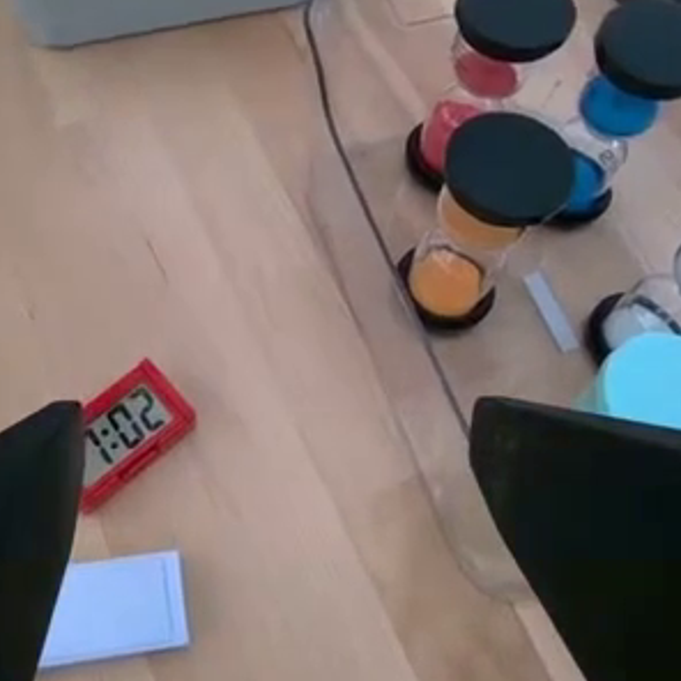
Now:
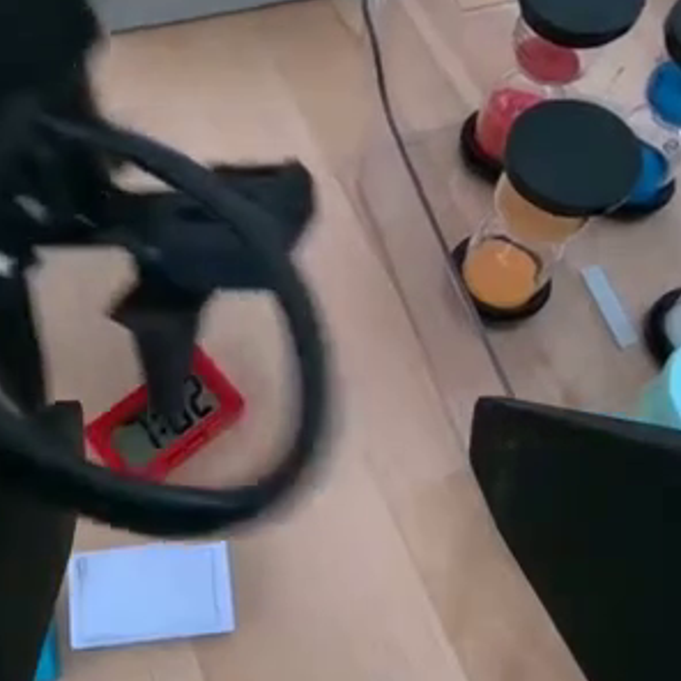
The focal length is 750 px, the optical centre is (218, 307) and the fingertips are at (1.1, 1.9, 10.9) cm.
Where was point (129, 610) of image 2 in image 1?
[86, 627]
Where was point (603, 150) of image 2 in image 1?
[540, 161]
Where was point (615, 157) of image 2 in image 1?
[551, 168]
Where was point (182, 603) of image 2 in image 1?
[136, 618]
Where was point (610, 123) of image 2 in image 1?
[545, 135]
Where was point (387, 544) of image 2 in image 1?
[339, 552]
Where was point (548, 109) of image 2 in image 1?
[486, 121]
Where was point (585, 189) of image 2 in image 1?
[524, 200]
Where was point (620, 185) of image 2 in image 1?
[556, 195]
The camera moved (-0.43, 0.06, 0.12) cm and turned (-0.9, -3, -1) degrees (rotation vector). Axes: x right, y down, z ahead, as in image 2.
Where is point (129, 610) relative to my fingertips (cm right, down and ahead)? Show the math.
In image 1: (86, 627)
Lens distortion: small, but there's too little parallax to triangulate reliably
Depth by eye ≈ 28.0 cm
Right of the camera = (x - centre x) · depth / focal length = (129 - 218) · 28.0 / 750 = -3.3 cm
Down from the camera = (y - centre y) · depth / focal length = (610 - 307) · 28.0 / 750 = 11.3 cm
Offset = (right, down, depth) - fingertips = (-3.3, 11.3, 28.0) - (1.1, 1.9, 10.9) = (-4.4, 9.4, 17.1) cm
Between the fingers? no
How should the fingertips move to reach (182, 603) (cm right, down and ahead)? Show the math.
In image 1: (136, 618)
Lens distortion: small
Without the rotation = (136, 618) rotated by (0.9, 3, 1) degrees = (171, 602)
Disparity in x = 171 - 182 = -11 px
Pixels from centre = 171 - 218 = -47 px
Depth = (focal length · move right - pixels from centre · move ahead) / disparity = (750 · (-0.43) - (-47) · 0.12) / (-11) = (-322.5 - (-5.64)) / (-11) = -316.86 / (-11) = 28.8 cm
Right of the camera = (x - centre x) · depth / focal length = (182 - 218) · 28.8 / 750 = -1.4 cm
Down from the camera = (y - centre y) · depth / focal length = (603 - 307) · 28.8 / 750 = 11.4 cm
Offset = (right, down, depth) - fingertips = (-1.4, 11.4, 28.8) - (1.1, 1.9, 10.9) = (-2.5, 9.5, 17.9) cm
Between the fingers? no
